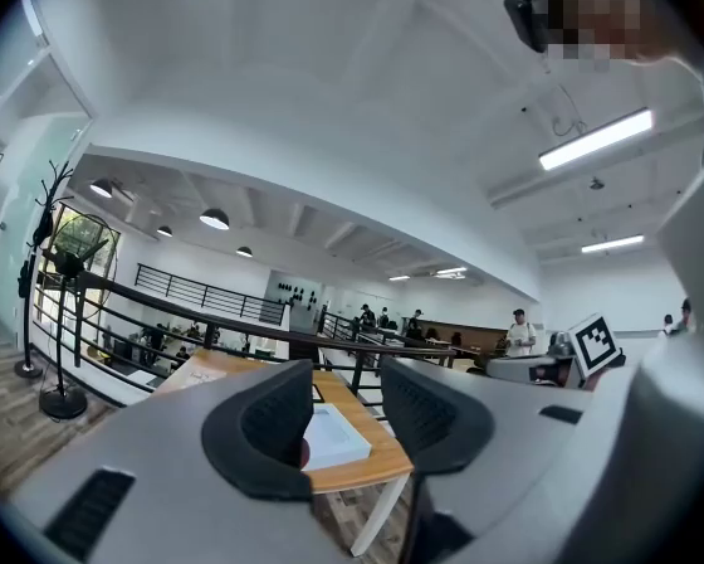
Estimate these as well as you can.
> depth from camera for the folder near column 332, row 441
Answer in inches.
About 22.2 inches.
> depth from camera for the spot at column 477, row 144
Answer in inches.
About 78.5 inches.
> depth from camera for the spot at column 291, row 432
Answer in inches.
About 2.9 inches.
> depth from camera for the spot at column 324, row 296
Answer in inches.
About 305.4 inches.
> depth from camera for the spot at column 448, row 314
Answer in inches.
About 245.7 inches.
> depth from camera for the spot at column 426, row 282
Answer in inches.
About 275.1 inches.
